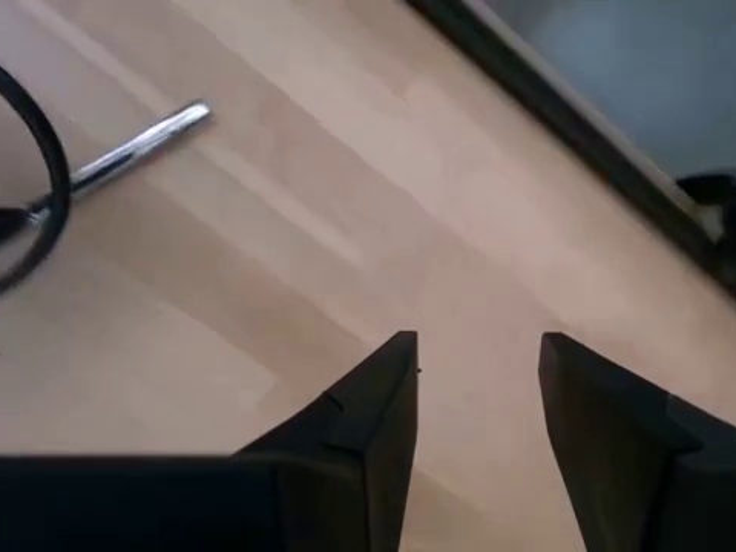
If I want the fingers aimed exactly at the silver handle at (141,144), how do I shift them without going forward?
A: 18.6 centimeters to the right, 2.5 centimeters down B: 18.6 centimeters to the left, 2.5 centimeters down C: 18.6 centimeters to the right, 2.5 centimeters up D: 18.6 centimeters to the left, 2.5 centimeters up
D
Would a 9 centimeters advance of the TCP along its approach vector fall short of the silver handle at (141,144)?
A: Yes B: No
A
